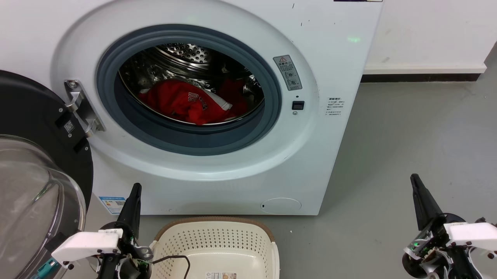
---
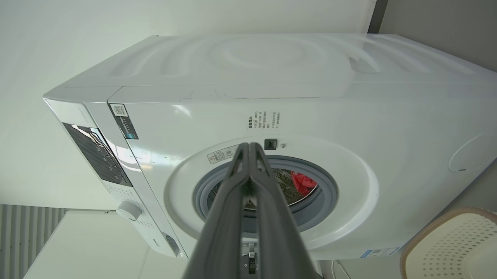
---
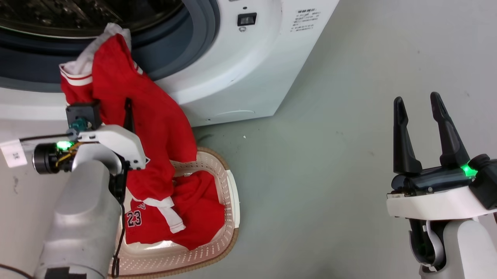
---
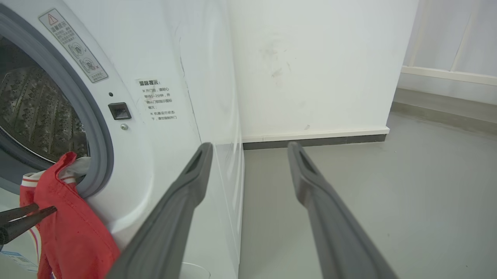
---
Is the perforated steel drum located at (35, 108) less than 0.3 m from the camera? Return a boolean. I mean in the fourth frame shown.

False

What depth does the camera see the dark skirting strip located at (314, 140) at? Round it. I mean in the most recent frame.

~0.93 m

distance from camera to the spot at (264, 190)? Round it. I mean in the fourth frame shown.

~0.74 m

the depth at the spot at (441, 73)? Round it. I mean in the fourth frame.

~1.09 m

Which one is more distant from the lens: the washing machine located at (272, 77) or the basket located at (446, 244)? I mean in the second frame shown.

The basket

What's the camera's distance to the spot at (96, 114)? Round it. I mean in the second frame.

~0.29 m

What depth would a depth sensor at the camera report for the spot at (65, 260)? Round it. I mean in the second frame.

~1.05 m

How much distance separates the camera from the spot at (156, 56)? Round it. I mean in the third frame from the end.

~0.45 m

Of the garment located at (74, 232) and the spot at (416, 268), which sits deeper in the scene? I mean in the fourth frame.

The spot at (416, 268)

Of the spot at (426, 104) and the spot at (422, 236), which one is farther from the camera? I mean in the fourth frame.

The spot at (426, 104)

